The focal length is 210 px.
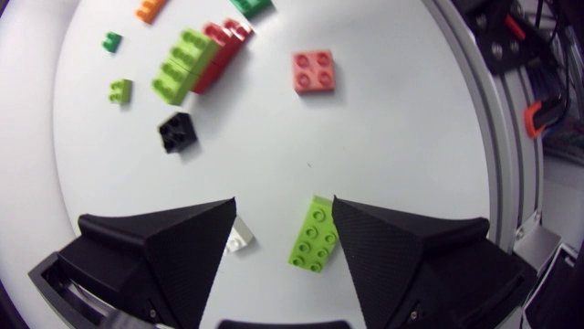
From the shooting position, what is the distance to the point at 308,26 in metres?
0.166

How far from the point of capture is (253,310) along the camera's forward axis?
0.649 ft

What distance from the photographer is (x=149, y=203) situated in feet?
0.718

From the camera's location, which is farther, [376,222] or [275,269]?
[275,269]

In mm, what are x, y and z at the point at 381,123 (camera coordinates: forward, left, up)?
(157, -82, 21)

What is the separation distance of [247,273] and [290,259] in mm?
69

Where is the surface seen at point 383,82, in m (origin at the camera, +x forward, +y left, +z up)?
(0.154, -0.086, 0.056)

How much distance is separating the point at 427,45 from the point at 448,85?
42 mm

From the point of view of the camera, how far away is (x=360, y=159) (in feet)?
0.532

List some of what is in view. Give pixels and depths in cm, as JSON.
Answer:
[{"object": "small white brick", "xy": [239, 239], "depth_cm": 17.0}, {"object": "lime brick", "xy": [313, 235], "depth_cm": 15.2}]

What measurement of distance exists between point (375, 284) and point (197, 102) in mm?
205

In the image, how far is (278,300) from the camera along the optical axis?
0.188 meters

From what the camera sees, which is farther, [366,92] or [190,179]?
[190,179]

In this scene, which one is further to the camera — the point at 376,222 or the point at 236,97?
the point at 236,97

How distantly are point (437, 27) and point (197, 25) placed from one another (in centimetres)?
25.7

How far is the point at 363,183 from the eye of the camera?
16.3cm

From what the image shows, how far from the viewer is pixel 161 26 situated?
0.205m

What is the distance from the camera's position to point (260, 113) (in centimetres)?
17.9
